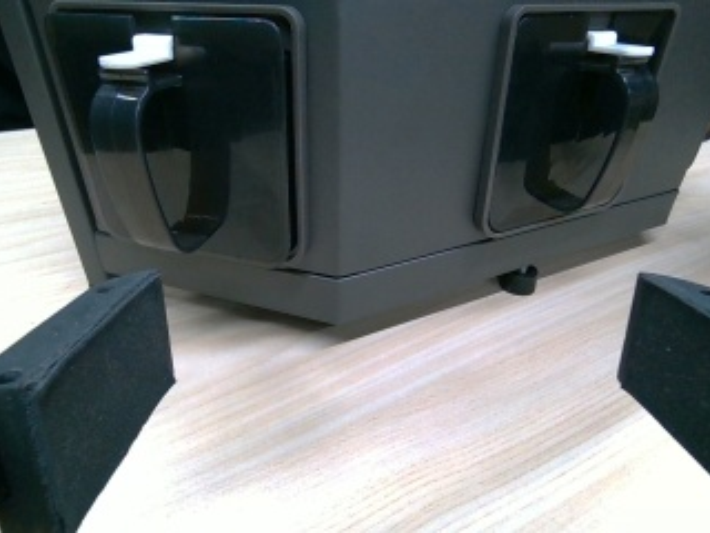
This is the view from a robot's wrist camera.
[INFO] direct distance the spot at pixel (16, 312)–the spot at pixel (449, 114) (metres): 0.178
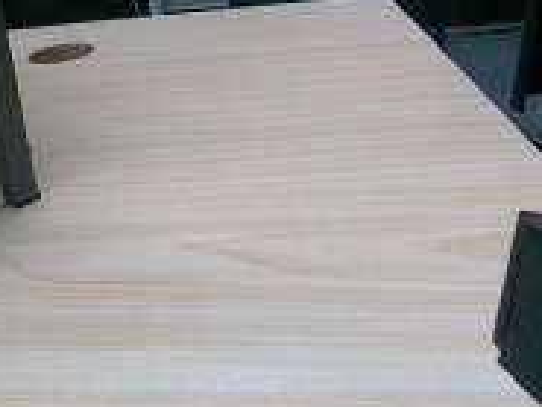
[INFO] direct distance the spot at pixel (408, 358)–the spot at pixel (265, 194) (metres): 0.145
